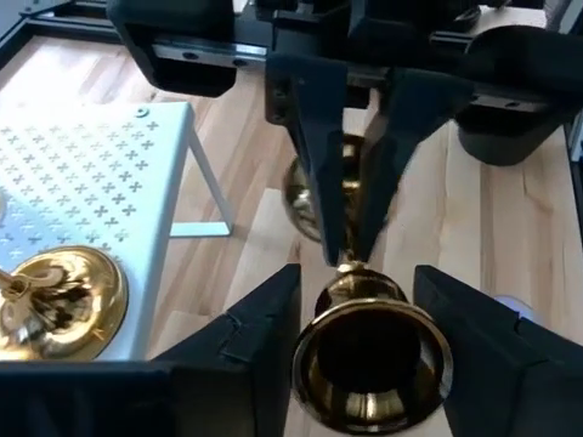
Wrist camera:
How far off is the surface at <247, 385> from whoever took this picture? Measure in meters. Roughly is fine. 0.06 meters
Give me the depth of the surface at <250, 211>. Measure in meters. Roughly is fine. 0.41 meters
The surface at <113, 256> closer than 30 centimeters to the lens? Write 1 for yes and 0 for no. 1
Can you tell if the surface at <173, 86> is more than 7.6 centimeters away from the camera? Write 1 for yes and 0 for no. 1
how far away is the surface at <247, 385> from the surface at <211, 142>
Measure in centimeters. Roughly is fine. 43 centimeters
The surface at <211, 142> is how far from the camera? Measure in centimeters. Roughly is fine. 46 centimeters
